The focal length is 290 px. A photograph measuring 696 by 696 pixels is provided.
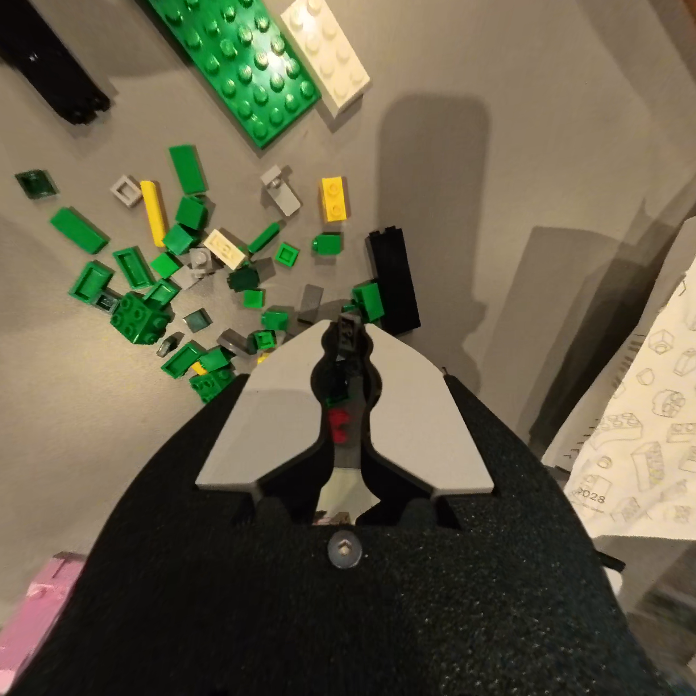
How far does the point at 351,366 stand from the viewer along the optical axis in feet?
0.464

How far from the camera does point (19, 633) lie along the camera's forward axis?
0.127 m

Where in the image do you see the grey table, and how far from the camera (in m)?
[471,56], 0.125 m

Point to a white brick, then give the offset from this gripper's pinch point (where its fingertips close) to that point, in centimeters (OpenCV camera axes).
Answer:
(327, 52), offset (-0.7, -9.7, -3.7)

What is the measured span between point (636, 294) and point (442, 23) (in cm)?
18.4

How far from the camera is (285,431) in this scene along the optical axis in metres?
0.075

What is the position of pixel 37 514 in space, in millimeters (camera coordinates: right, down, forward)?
(-150, 81, 141)

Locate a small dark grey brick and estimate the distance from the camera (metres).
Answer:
(348, 333), 0.133 metres

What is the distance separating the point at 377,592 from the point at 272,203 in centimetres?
13.3

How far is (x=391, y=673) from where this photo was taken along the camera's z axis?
0.038 m

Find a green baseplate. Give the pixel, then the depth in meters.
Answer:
[241,64], 0.105 meters

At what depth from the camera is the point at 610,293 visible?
177 mm

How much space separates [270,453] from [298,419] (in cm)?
1.2

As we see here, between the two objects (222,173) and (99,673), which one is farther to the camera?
(222,173)

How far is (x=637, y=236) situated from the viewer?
170 millimetres

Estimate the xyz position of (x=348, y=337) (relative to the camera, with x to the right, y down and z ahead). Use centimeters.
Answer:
(0.0, -0.5, 13.3)

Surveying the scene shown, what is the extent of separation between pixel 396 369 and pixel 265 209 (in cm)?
8.9

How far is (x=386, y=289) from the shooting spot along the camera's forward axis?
0.455ft

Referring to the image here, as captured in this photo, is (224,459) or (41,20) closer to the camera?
(224,459)

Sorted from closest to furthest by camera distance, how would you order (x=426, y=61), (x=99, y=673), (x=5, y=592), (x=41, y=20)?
(x=99, y=673), (x=41, y=20), (x=426, y=61), (x=5, y=592)

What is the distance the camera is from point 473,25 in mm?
122
